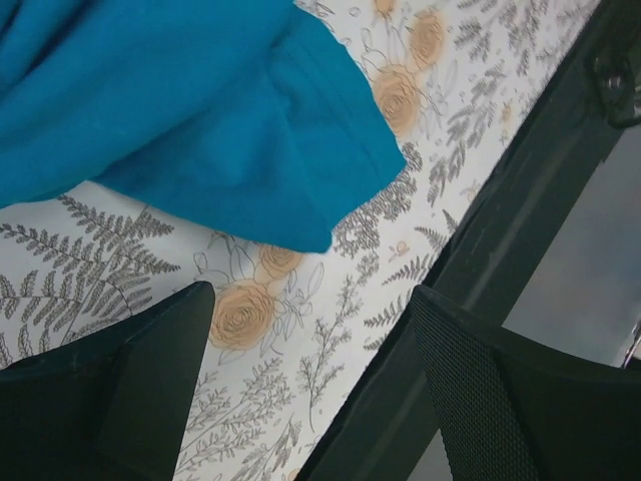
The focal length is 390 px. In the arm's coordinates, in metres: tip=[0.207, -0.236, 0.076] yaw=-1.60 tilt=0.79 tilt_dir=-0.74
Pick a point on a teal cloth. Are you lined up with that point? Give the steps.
Teal cloth: pixel (221, 112)
Where the gripper would land, going straight down: (242, 248)
Gap right in the image: about -0.017 m
Gap up in the image: about 0.065 m
Image right, in the arm's axes = (cos(yaw), sin(yaw)) = (cos(-1.60), sin(-1.60)) = (-0.029, -1.000)
Image up, in the arm's axes = (-sin(yaw), cos(yaw)) = (1.000, -0.029)
Move = gap right * image right + gap up * image up = -0.017 * (-0.029, -1.000) + 0.065 * (1.000, -0.029) = (0.065, 0.015) m
Goal = tip + move = (0.207, -0.236) + (0.065, 0.015) = (0.272, -0.221) m
Distance to move = sqrt(0.065^2 + 0.015^2) = 0.067 m
Lined up (within 0.02 m)? 0.067 >= 0.02, so no
